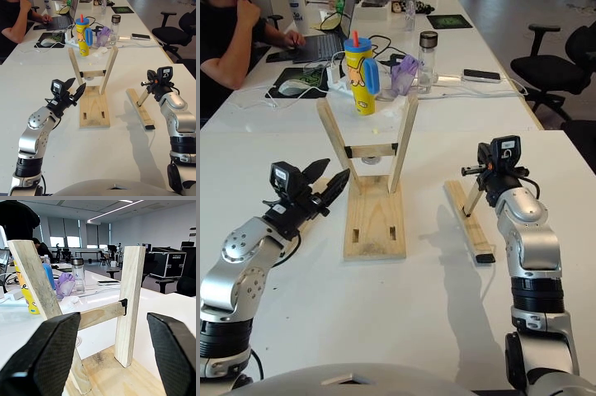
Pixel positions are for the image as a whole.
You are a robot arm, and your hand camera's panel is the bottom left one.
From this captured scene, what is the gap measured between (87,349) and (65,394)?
0.111 metres

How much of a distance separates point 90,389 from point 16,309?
477mm

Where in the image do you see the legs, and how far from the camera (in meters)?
(129,302), 0.230 meters

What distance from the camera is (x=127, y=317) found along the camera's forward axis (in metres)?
0.237

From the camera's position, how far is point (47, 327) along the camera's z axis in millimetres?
71

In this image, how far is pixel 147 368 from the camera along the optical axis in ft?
0.849

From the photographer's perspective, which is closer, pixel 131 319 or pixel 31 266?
pixel 31 266

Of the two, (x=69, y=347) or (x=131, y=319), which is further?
(x=131, y=319)

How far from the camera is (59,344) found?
0.225 ft

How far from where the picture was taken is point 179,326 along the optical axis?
65 mm

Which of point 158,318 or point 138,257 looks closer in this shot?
point 158,318

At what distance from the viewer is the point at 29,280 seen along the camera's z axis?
0.154 m

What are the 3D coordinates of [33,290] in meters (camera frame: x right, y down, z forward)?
(-0.069, -0.007, 0.156)

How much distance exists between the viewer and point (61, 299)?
2.165 feet

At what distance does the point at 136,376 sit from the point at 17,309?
1.687ft

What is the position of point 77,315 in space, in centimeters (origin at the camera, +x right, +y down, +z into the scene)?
(-1.4, 1.2, 9.3)

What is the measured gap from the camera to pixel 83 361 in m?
0.255

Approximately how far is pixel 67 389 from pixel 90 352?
0.113 metres
